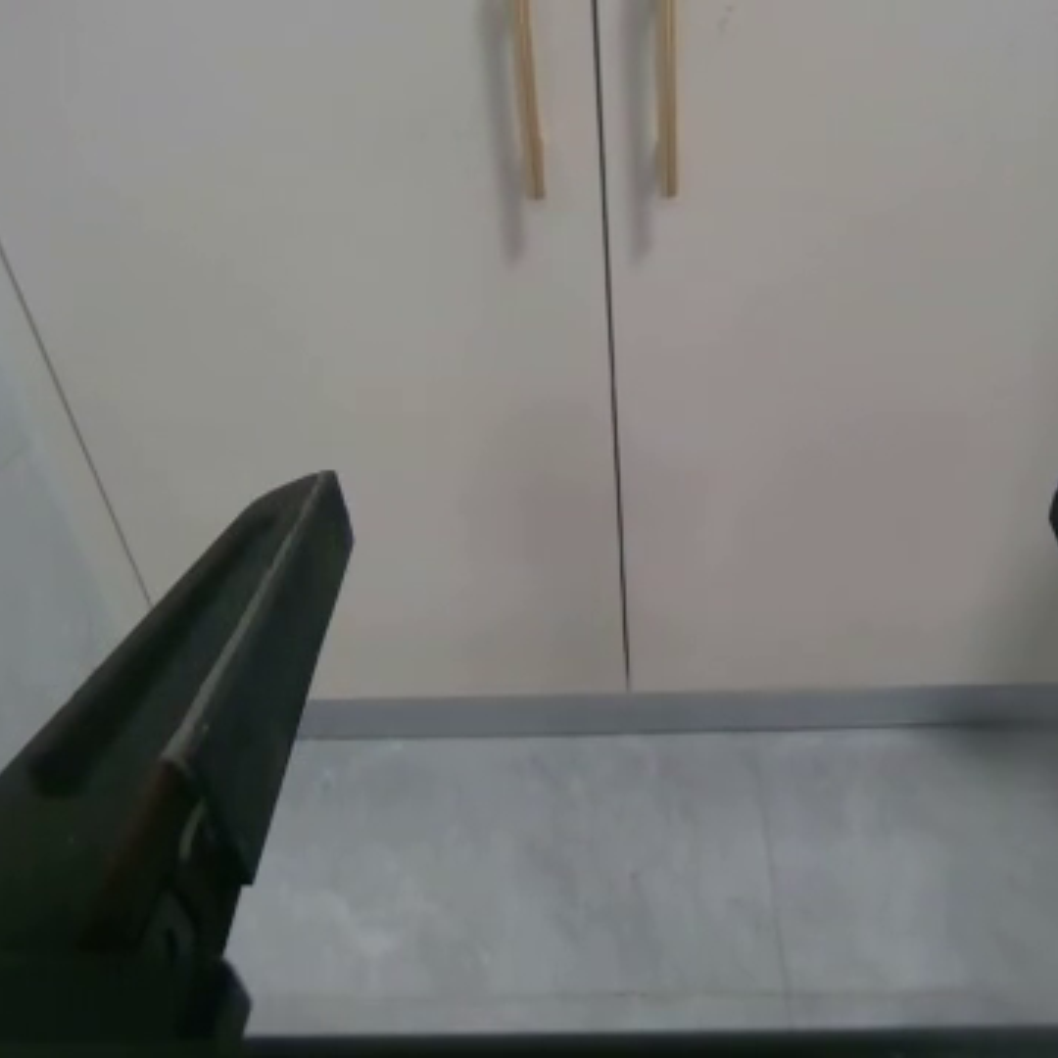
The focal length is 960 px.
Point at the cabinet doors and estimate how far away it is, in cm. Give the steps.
Position in the image: (595, 265)
Opposite edges: (48, 356), (606, 328)
Size in pixels = √((606 − 48)² + (356 − 328)²) = 559 px
Actual size ≈ 39.7 cm
Distance = focal length × actual size / size in pixels = 960 × 39.7 / 559 = 68.2 cm
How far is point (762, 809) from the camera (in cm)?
93.1
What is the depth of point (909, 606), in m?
0.861
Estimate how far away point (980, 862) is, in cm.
88.4
